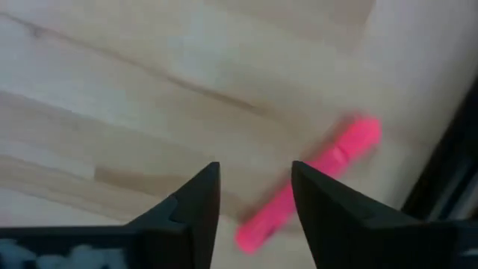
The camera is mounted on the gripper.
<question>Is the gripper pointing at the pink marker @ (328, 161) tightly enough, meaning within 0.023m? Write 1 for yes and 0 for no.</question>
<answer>0</answer>
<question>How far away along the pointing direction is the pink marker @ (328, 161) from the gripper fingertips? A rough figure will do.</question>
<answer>0.04m</answer>
